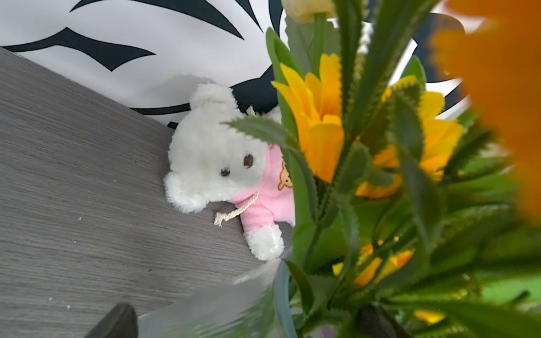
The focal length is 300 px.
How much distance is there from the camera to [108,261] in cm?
27.4

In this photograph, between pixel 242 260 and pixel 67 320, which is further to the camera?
pixel 242 260

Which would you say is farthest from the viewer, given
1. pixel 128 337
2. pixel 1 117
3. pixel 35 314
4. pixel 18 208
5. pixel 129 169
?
pixel 129 169

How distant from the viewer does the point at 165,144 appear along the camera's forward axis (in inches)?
15.64

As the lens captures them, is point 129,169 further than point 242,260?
No

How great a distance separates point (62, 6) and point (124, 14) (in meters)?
0.062

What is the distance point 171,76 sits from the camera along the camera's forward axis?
1.238ft

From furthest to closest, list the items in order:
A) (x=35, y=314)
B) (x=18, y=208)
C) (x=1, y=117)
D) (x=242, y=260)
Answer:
(x=242, y=260)
(x=1, y=117)
(x=18, y=208)
(x=35, y=314)

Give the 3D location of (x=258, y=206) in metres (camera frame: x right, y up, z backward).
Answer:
(-0.018, -0.045, -0.398)

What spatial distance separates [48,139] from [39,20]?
0.125m

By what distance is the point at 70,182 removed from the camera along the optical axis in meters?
0.283

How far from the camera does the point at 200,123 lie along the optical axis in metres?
0.342

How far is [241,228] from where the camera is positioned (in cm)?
42.0

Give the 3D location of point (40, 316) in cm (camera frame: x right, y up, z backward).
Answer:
(-17.9, -10.7, -22.0)

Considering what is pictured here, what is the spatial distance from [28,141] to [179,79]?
18.4cm

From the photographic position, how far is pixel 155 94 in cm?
39.4

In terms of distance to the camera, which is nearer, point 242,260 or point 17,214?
point 17,214

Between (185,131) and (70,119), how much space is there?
12.8 centimetres

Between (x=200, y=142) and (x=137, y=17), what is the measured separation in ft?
0.488

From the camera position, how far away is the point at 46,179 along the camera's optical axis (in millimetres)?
267

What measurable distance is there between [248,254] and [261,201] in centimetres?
7.1

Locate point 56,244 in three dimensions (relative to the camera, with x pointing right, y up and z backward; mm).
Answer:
(-189, -62, -249)

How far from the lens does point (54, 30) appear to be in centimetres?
30.3
